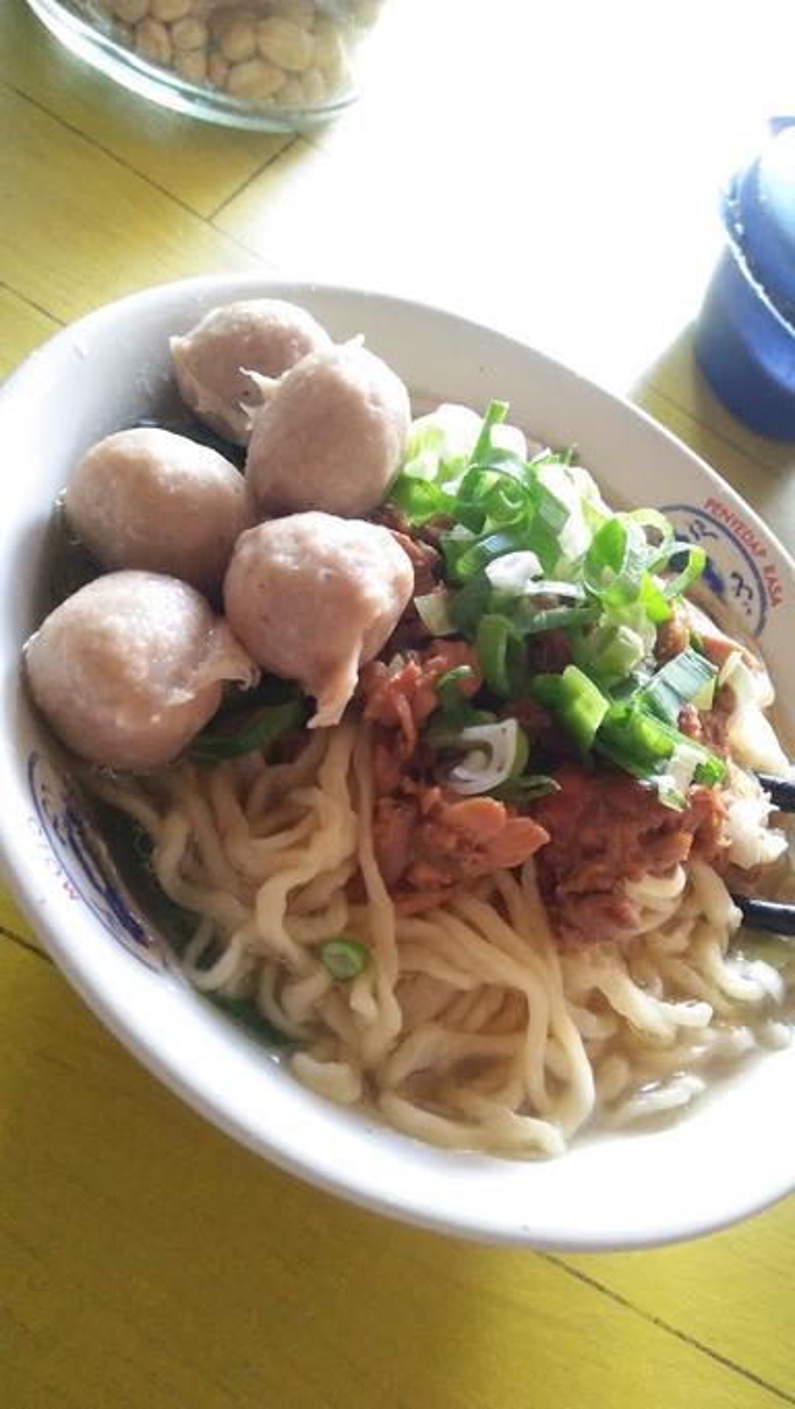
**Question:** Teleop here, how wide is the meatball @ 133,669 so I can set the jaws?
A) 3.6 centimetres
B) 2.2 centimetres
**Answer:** A

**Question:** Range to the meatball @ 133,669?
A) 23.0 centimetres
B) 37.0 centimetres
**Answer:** B

